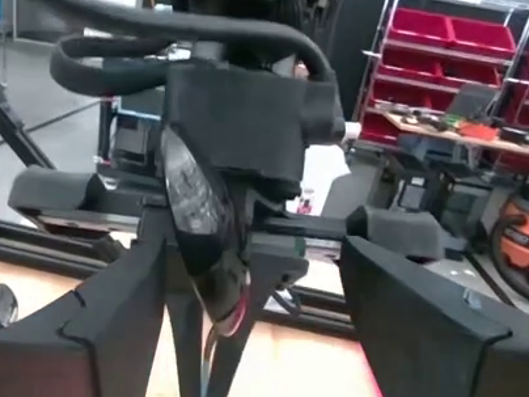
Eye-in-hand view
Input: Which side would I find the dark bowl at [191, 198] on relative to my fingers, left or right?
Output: Left, no doubt.
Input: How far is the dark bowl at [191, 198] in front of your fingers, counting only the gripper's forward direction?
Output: Roughly 0.007 m.
